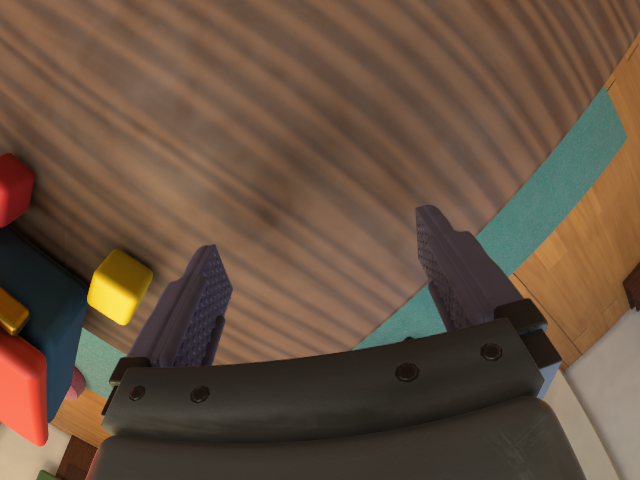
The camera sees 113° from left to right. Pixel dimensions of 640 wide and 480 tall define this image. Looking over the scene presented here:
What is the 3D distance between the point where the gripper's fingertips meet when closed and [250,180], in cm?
5.4

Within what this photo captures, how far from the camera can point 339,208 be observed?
177mm

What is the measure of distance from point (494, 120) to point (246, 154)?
13.7 cm

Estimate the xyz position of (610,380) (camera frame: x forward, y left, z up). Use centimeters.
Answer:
(132.5, -183.9, -88.9)

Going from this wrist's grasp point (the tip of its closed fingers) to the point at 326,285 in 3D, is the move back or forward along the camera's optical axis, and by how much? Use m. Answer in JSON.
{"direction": "forward", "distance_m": 0.049}

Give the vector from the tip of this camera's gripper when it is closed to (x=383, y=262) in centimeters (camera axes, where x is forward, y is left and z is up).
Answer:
(4.2, -4.0, -0.9)

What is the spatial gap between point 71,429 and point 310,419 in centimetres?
345.3

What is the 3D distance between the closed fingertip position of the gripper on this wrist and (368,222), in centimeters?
4.3

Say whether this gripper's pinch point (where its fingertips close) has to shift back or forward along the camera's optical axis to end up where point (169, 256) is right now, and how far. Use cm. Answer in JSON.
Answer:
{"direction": "forward", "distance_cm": 3.6}

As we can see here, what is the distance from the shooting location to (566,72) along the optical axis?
0.136 metres

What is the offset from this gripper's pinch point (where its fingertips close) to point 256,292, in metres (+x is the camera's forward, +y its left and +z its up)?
(0.051, 0.040, -0.029)

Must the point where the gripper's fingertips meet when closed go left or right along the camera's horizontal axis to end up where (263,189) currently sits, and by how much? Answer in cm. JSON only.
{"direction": "left", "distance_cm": 2.9}

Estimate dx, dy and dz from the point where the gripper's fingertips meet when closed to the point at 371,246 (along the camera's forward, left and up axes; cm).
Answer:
(3.7, -3.1, 0.1)

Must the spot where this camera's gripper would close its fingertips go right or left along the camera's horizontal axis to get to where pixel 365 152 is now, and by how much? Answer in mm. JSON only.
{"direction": "right", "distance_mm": 24}

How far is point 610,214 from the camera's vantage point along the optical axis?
108.4cm

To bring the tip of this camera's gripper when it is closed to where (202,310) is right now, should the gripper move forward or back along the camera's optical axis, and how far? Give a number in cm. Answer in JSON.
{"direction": "back", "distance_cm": 3.1}

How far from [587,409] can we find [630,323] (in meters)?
0.630

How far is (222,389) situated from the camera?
61 millimetres

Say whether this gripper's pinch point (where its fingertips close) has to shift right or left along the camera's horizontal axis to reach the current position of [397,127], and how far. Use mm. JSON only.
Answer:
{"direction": "right", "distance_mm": 41}

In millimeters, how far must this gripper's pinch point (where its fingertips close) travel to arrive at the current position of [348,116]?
68
